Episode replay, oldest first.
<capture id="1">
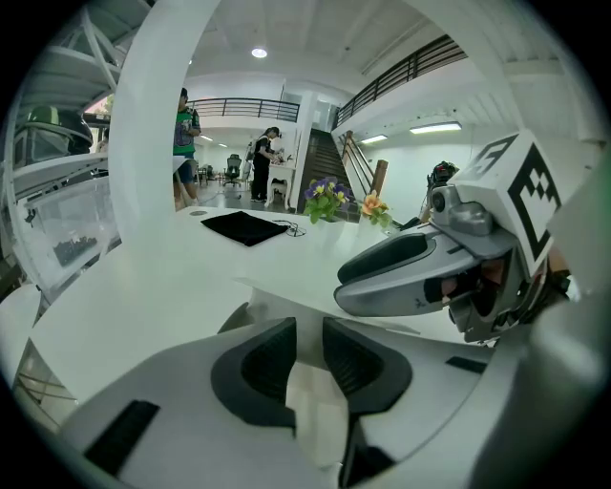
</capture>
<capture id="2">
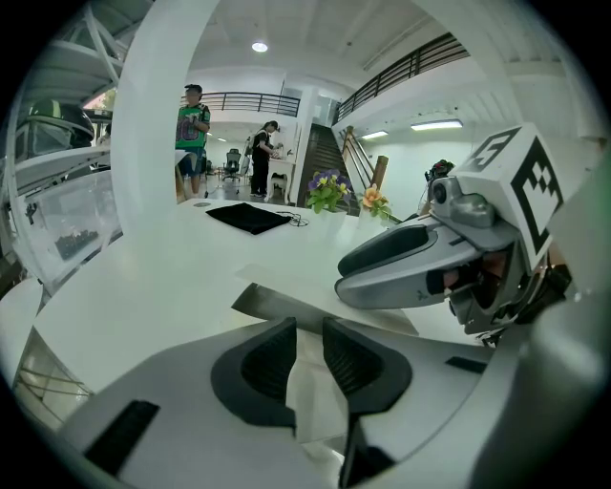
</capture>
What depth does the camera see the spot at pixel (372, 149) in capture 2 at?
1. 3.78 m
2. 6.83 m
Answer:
1
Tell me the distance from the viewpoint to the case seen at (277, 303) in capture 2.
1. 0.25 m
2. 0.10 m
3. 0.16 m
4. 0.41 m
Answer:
3
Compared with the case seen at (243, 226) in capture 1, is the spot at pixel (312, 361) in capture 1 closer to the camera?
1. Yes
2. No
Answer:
1
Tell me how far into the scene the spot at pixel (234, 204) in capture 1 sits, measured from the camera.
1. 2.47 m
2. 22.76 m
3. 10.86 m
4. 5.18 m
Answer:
1
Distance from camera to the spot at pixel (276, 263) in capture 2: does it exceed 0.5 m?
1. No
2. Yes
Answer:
1
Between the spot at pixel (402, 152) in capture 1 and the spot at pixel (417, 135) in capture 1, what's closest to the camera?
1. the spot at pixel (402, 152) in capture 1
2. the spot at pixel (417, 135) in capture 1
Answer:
2
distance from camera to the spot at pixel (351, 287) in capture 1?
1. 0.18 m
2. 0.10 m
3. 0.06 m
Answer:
2
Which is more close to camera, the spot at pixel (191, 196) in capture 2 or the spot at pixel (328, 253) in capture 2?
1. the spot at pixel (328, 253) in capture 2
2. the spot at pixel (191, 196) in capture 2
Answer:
1
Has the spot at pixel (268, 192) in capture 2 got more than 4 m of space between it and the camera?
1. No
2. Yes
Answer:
1
